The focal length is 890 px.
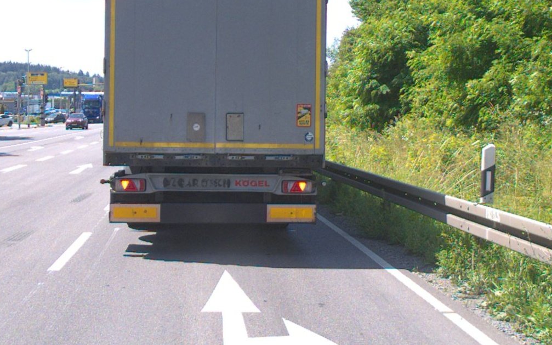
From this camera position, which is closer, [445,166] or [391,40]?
[445,166]

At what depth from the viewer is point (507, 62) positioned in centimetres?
2166

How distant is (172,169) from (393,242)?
11.0 ft

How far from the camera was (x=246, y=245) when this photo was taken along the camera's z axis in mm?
10769

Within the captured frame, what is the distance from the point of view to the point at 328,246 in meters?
11.2

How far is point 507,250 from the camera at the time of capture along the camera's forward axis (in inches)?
321

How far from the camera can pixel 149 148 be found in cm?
999

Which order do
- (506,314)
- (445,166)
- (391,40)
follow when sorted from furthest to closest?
(391,40)
(445,166)
(506,314)

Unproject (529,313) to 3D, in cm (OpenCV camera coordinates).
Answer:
(198, 105, 712)

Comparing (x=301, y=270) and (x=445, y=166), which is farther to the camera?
(x=445, y=166)

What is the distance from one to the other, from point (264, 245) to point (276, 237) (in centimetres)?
128

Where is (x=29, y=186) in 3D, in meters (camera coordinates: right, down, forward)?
(-5.38, 0.31, 19.18)

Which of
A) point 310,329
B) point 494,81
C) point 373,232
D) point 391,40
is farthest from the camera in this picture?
point 391,40

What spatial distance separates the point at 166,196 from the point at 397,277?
3.36m

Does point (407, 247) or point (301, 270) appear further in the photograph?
point (407, 247)

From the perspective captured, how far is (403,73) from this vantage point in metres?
30.8

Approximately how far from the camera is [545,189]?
555 inches

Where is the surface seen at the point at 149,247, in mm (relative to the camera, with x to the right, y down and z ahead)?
(-1539, 859, 10724)

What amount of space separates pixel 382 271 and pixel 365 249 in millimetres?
1540

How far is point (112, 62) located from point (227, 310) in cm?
381

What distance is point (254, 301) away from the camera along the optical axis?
7766mm

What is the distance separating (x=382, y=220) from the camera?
1245 centimetres

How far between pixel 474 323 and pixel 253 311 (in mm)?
1767
